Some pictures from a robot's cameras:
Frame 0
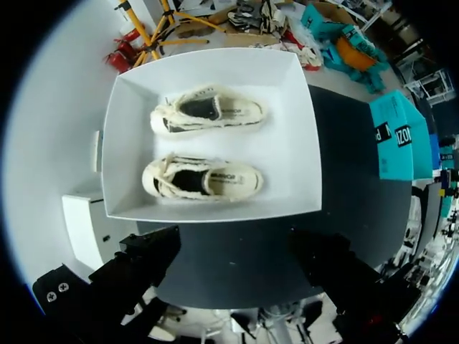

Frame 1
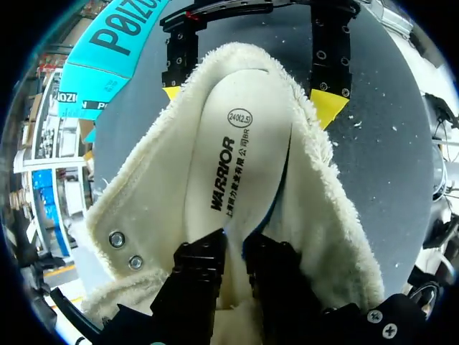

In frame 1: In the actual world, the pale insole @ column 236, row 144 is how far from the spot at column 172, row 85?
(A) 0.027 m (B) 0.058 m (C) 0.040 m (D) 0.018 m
B
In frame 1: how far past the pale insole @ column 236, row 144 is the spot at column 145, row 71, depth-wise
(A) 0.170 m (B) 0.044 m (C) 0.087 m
C
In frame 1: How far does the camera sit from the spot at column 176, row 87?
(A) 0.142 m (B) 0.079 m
B
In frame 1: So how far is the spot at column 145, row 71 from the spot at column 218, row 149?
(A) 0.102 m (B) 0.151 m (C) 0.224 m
C
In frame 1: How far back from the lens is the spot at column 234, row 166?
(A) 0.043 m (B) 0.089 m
B
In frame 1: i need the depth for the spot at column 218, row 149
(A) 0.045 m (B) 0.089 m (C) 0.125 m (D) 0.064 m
B
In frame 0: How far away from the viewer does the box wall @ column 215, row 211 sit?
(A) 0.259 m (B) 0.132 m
A
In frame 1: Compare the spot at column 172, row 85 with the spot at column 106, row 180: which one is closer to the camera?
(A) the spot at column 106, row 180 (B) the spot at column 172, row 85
B
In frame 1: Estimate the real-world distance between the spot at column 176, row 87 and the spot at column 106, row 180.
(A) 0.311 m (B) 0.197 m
A
